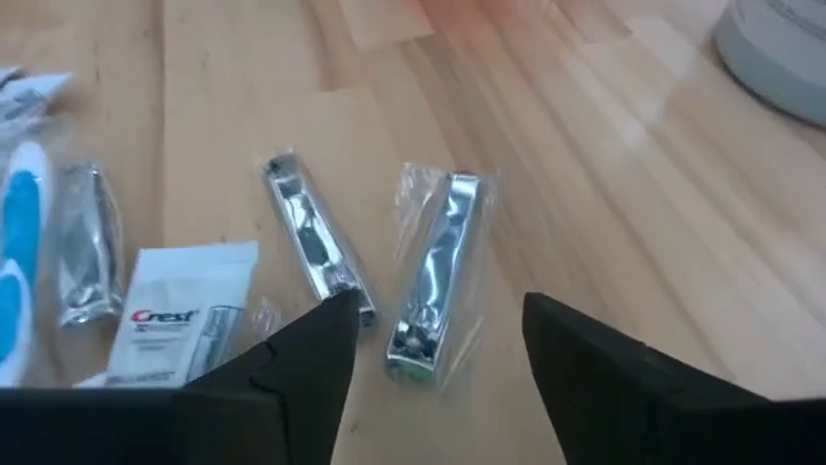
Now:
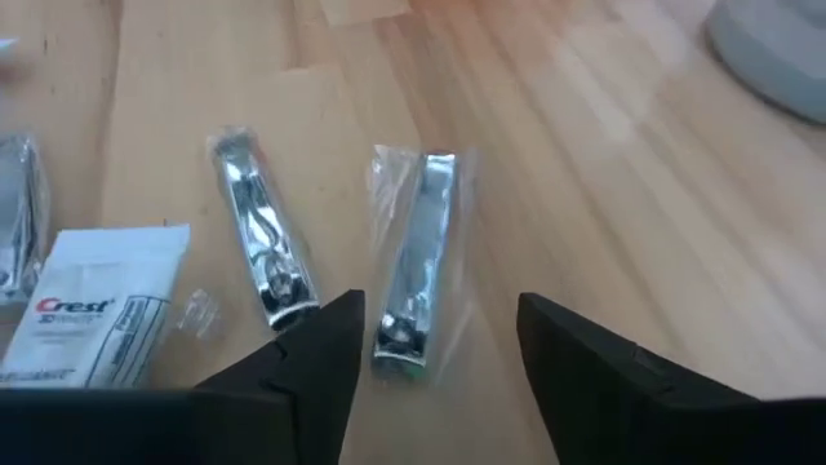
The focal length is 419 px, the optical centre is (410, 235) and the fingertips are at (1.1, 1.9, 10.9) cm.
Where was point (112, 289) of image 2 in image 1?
[196, 301]
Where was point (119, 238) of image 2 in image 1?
[195, 255]
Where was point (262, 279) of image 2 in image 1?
[323, 287]
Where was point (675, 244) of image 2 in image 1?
[693, 245]
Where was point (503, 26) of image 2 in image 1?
[521, 42]
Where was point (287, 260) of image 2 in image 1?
[343, 270]
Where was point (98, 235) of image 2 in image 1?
[177, 253]
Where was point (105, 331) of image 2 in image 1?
[195, 337]
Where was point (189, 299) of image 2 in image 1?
[256, 306]
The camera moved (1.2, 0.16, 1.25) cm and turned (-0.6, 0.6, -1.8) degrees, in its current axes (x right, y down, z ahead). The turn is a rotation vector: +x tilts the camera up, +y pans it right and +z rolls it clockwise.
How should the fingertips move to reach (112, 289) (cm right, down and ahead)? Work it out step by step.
In image 1: (196, 301)
Lens distortion: small
Without the rotation = (196, 301) rotated by (0.6, -0.6, 1.8) degrees = (189, 290)
Parallax in x = 189 - 112 = 77 px
Pixels from centre = 189 - 410 = -221 px
Depth = (focal length * move right - pixels from centre * move ahead) / parallax = (419 * 1.2 - (-221) * 1.25) / 77 = (502.8 - (-276.25)) / 77 = 779.05 / 77 = 10.1 cm
Right of the camera = (x - centre x) * depth / focal length = (112 - 410) * 10.1 / 419 = -7.2 cm
Down from the camera = (y - centre y) * depth / focal length = (289 - 235) * 10.1 / 419 = 1.3 cm
From the fingertips = (right, down, depth) - fingertips = (-7.2, 1.3, 10.1) - (1.1, 1.9, 10.9) = (-8.3, -0.6, -0.8) cm
Is that point where the fingertips would close? no
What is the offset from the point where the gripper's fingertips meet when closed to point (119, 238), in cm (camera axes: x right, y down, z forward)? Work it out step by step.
In image 1: (195, 255)
Lens distortion: small
Without the rotation = (195, 255) rotated by (0.6, -0.6, 1.8) degrees = (189, 244)
Parallax in x = 189 - 119 = 70 px
Pixels from centre = 189 - 410 = -221 px
Depth = (focal length * move right - pixels from centre * move ahead) / parallax = (419 * 1.2 - (-221) * 1.25) / 70 = (502.8 - (-276.25)) / 70 = 779.05 / 70 = 11.1 cm
Right of the camera = (x - centre x) * depth / focal length = (119 - 410) * 11.1 / 419 = -7.7 cm
Down from the camera = (y - centre y) * depth / focal length = (238 - 235) * 11.1 / 419 = 0.1 cm
From the fingertips = (right, down, depth) - fingertips = (-7.7, 0.1, 11.1) - (1.1, 1.9, 10.9) = (-8.8, -1.8, 0.2) cm
Is that point where the fingertips would close? no
